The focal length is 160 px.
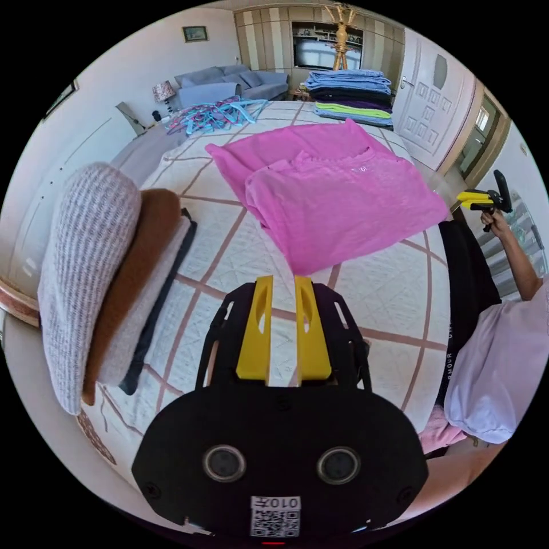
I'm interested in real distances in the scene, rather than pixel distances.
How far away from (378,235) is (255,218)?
0.247 m

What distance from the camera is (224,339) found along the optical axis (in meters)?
0.075

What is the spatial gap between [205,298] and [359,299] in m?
0.259

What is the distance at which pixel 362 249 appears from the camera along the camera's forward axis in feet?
0.869

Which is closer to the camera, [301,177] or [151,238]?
[151,238]

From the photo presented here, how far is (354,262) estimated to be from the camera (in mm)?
261

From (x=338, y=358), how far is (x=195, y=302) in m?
0.261

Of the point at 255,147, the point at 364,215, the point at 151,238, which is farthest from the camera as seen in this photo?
the point at 255,147

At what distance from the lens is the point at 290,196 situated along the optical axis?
0.303 m

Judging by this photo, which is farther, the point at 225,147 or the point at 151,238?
the point at 225,147

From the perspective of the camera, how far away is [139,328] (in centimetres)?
20.9

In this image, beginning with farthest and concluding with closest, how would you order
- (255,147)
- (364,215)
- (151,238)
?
(255,147)
(364,215)
(151,238)

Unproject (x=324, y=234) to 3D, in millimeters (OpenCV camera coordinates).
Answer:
(86, -84, 275)

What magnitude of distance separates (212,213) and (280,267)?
204mm

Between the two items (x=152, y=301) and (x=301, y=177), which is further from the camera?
(x=301, y=177)

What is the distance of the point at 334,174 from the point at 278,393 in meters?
0.429

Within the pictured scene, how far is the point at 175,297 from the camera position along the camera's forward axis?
0.268 meters

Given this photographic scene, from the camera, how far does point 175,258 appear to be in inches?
10.39

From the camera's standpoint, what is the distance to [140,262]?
18.7 cm

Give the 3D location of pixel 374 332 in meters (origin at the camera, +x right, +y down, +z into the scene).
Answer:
(0.157, 0.083, 0.221)

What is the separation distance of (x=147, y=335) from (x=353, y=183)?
1.756 ft

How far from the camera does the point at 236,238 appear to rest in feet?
0.972

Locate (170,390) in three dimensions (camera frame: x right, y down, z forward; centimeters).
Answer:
(-19.6, 20.2, 21.4)
